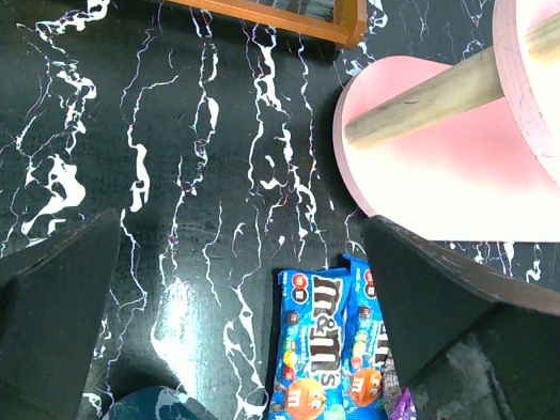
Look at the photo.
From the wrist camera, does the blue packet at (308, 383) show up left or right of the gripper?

Right

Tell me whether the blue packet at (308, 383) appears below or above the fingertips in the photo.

Below

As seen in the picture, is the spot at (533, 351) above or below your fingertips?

Below

